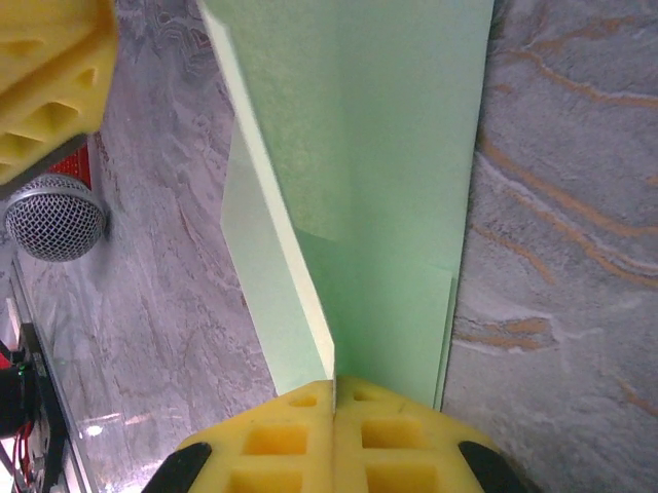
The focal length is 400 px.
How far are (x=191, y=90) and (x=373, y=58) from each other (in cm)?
11.7

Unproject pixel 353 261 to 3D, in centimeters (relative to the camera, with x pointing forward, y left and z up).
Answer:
(9.4, -0.5, -0.3)

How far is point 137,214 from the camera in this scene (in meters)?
0.219

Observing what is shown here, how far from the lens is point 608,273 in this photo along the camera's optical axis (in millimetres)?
63

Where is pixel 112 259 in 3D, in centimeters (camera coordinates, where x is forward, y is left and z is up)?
(24.7, 13.5, -0.8)

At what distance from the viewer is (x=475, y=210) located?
0.261 ft

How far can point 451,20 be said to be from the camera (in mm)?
82

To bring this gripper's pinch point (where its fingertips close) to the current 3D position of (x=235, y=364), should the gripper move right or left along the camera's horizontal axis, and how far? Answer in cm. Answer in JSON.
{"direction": "left", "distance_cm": 3.4}

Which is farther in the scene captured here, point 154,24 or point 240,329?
point 154,24

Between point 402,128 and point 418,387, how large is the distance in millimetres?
56

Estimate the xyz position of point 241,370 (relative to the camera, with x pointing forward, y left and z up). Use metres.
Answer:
(0.137, 0.031, -0.042)

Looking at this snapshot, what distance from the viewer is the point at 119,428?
220 millimetres

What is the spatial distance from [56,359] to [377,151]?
14.83 inches

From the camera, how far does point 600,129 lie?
2.56 inches

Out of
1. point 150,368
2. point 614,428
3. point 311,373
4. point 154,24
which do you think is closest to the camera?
point 614,428

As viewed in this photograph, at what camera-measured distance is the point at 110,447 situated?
9.05 inches

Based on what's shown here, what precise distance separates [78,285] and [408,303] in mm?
303

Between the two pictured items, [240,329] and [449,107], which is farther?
[240,329]

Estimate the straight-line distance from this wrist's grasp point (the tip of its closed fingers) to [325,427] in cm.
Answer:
2.5

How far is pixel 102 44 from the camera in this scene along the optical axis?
7.8 centimetres

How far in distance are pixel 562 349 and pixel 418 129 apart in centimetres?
5.1

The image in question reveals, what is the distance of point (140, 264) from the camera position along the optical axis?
212 mm

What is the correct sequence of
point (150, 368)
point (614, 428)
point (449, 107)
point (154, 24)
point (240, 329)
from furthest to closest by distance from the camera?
point (154, 24)
point (150, 368)
point (240, 329)
point (449, 107)
point (614, 428)

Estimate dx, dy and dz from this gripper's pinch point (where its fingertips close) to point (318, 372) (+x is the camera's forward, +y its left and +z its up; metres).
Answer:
(0.015, 0.004, 0.001)

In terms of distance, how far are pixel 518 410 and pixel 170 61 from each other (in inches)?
8.26

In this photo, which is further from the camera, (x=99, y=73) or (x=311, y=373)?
(x=311, y=373)

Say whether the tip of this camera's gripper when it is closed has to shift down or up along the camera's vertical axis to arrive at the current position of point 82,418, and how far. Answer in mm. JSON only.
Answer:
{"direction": "down", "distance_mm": 84}
